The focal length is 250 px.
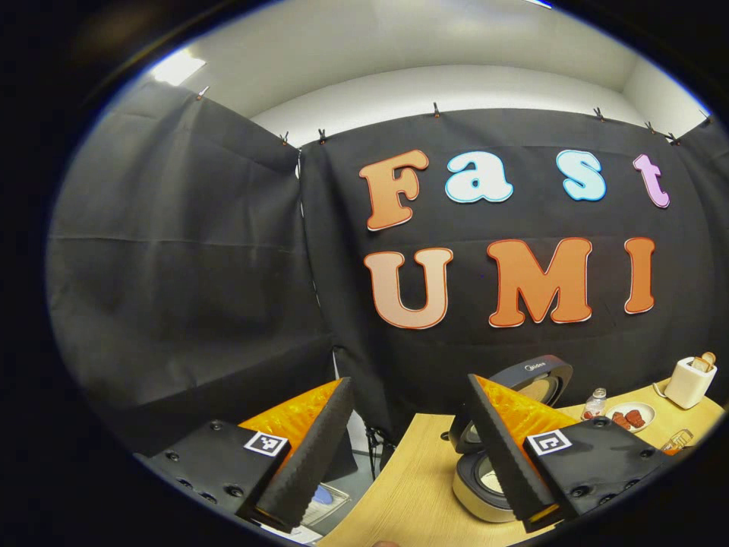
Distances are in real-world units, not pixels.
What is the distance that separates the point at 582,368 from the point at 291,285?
109.7 centimetres

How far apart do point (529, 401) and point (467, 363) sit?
2.449ft

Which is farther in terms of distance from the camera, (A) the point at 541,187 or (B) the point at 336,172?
(B) the point at 336,172

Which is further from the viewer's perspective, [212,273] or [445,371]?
[445,371]

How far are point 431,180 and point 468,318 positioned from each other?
0.551 metres

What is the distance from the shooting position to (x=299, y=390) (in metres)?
0.749

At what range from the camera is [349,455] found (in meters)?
0.985

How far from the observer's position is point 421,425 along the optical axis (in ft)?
2.246

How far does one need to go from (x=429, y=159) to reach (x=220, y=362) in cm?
98.1

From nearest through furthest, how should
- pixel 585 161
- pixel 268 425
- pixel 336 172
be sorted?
pixel 268 425
pixel 585 161
pixel 336 172

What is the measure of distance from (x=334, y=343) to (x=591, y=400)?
0.956 metres

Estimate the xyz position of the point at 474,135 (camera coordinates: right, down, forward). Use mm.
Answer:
(376, -584, 689)

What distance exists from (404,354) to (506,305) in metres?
0.428

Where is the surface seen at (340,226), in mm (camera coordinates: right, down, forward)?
(-99, -213, 947)

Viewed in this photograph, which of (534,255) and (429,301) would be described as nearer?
(534,255)

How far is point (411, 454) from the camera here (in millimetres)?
523

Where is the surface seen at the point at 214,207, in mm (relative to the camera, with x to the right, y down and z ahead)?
(-449, -215, 590)

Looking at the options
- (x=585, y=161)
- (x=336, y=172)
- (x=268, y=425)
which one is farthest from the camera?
(x=336, y=172)

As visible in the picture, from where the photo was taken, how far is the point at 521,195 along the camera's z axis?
2.050ft

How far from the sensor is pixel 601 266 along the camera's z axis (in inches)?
19.48

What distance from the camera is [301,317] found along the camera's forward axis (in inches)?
34.26

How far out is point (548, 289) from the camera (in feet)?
1.921

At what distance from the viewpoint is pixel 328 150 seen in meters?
0.951
